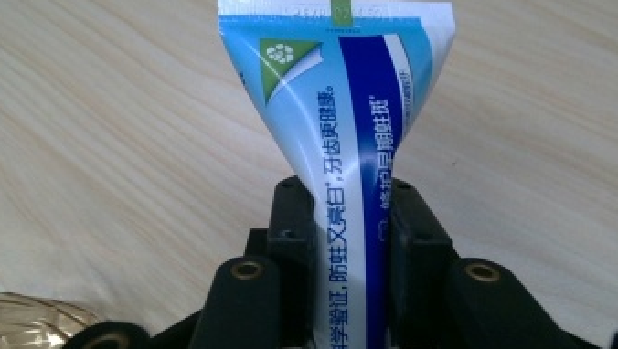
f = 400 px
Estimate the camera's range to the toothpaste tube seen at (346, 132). 8 cm.
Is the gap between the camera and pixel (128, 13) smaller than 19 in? Yes.
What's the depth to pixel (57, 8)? 23 cm.
